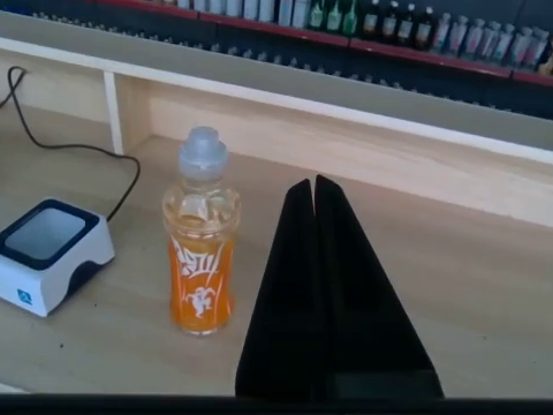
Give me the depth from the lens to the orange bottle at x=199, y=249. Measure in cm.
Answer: 32.1cm
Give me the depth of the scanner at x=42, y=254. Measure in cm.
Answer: 39.4cm
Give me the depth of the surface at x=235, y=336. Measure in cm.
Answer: 38.6cm
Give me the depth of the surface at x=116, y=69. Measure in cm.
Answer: 55.2cm
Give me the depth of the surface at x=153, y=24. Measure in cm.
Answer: 213.1cm
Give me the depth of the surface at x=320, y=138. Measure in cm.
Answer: 62.3cm
